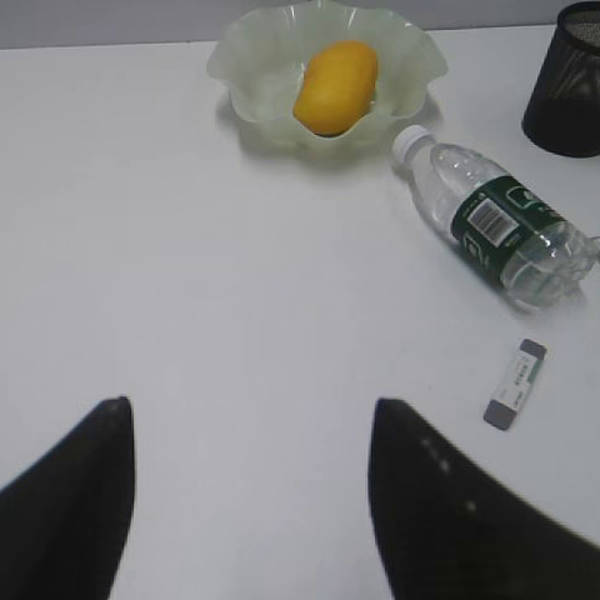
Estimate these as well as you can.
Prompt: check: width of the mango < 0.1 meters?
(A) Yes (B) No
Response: (A) Yes

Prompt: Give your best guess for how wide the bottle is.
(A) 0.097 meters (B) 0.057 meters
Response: (B) 0.057 meters

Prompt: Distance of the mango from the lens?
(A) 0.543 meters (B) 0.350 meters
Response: (A) 0.543 meters

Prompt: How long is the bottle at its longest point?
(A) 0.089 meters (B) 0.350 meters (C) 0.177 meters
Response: (C) 0.177 meters

